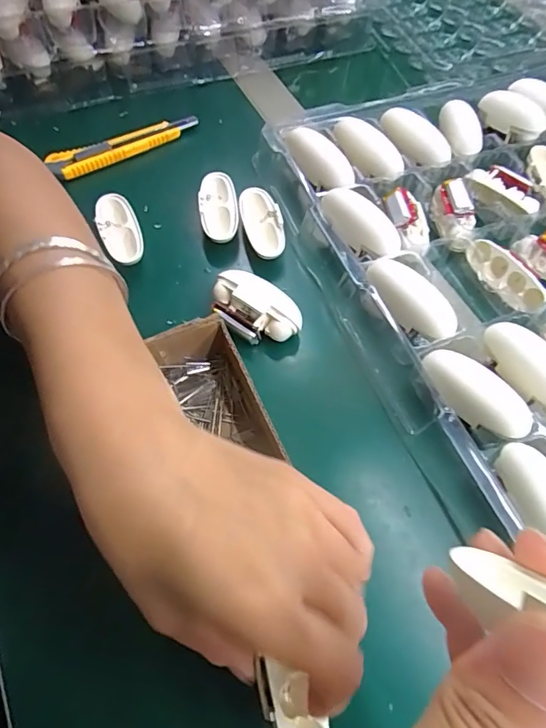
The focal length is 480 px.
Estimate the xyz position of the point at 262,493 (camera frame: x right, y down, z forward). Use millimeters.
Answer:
(-4, 49, 180)

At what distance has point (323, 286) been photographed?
1.120 feet

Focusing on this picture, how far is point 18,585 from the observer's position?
0.841ft

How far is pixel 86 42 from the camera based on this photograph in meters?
0.42

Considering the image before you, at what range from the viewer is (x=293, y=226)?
0.36m

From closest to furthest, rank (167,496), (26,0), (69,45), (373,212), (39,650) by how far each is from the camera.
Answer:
(167,496)
(39,650)
(373,212)
(26,0)
(69,45)

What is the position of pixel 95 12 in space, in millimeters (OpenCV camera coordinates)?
(-149, -294, 399)

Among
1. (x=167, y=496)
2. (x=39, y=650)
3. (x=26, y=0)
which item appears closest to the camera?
(x=167, y=496)

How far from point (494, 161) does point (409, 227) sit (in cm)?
10.9

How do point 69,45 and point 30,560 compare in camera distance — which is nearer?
point 30,560

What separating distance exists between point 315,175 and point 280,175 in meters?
0.04

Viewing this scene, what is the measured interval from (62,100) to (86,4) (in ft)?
0.26

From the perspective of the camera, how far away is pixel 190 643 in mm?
191

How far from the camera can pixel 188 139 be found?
0.43 metres

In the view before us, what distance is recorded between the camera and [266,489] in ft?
0.60

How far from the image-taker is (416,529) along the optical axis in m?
0.38

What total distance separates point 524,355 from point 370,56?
0.39 metres

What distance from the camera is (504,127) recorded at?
396mm

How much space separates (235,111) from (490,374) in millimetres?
342

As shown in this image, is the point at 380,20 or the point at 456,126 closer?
the point at 456,126

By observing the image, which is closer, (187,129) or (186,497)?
(186,497)

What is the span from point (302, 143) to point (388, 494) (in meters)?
0.29

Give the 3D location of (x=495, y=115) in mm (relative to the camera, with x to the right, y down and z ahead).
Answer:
(187, -209, 401)
